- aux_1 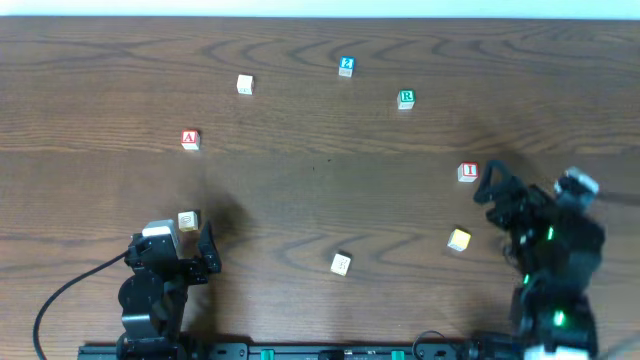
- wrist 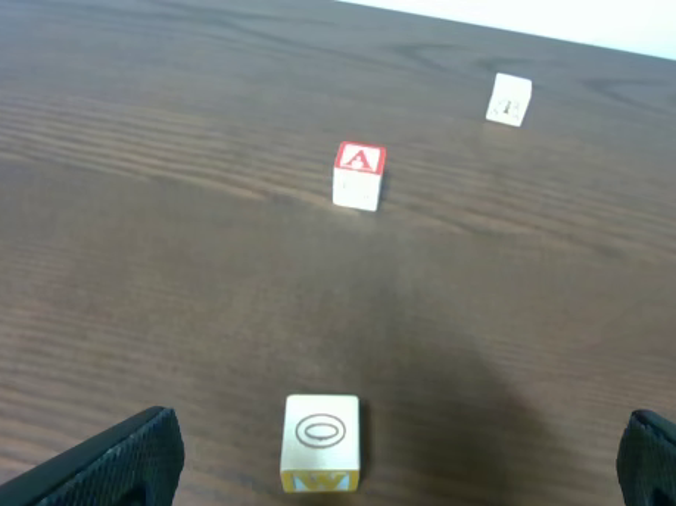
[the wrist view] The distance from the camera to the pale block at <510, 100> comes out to 39.4 cm.
